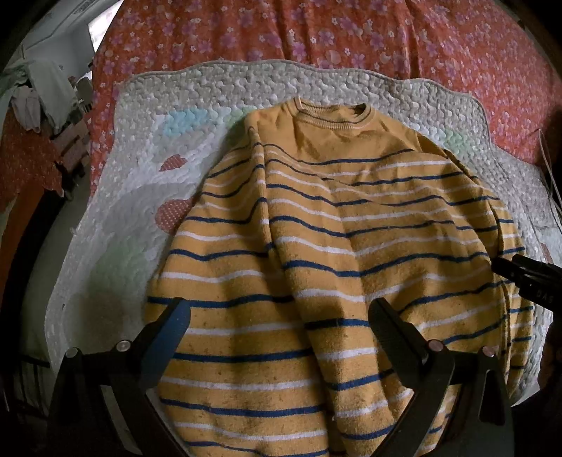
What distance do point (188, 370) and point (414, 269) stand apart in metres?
0.18

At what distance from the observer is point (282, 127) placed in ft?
0.95

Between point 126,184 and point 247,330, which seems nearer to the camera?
point 247,330

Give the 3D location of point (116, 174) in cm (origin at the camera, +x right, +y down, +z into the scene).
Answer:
(-30.0, -11.1, 30.3)

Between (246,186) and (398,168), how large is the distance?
18.9 cm

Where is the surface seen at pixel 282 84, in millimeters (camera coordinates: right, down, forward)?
(5, -256, 302)

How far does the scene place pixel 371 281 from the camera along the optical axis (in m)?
0.15

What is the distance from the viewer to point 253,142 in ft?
0.73

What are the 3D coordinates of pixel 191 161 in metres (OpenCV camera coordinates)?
(-0.132, -0.111, 0.293)

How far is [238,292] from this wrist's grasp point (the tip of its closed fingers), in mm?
35

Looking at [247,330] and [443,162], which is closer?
[247,330]

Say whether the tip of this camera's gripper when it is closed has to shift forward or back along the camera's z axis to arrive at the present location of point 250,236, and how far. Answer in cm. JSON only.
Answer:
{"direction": "forward", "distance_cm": 4.5}

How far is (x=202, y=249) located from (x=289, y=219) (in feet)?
0.25

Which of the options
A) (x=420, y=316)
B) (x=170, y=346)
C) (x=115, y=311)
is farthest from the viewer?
(x=115, y=311)

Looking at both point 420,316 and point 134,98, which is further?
point 134,98

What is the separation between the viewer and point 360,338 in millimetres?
117

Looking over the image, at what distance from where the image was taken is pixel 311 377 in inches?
4.38

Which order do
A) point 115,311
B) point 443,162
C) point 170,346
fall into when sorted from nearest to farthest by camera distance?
point 170,346 < point 115,311 < point 443,162

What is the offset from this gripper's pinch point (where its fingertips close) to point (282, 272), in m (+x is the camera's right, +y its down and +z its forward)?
(0.003, -0.009, 0.016)

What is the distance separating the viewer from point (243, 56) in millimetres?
281

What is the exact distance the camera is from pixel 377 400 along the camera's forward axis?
9.6 centimetres

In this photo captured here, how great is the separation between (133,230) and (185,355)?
6.50 inches

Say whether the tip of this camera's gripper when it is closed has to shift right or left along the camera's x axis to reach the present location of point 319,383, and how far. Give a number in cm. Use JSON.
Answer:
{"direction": "right", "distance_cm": 2.5}

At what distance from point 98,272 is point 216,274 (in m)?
0.16

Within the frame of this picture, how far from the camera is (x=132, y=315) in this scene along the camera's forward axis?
0.15m

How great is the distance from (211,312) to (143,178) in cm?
25.2

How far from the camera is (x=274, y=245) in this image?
0.504 ft
